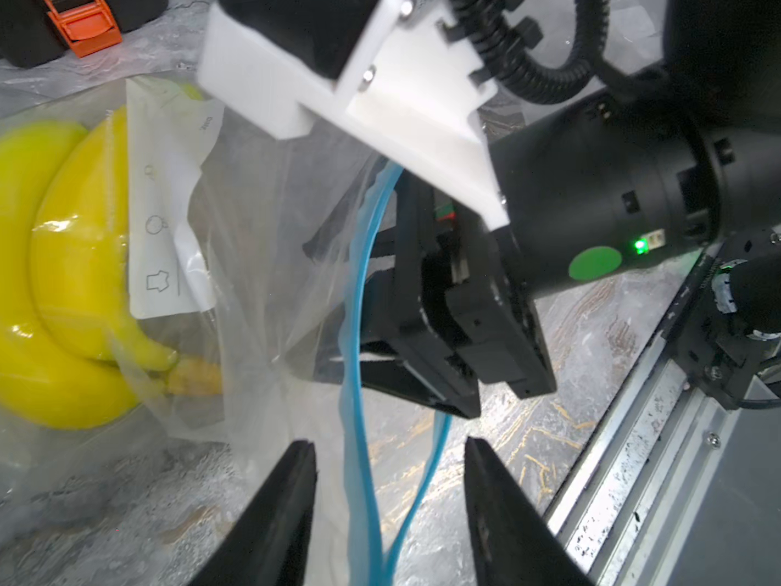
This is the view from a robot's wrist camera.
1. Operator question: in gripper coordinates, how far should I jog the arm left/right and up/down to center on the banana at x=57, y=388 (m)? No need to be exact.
left 0.16; down 0.05
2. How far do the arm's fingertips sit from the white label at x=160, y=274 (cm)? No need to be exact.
15
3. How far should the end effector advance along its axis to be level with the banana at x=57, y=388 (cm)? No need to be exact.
7
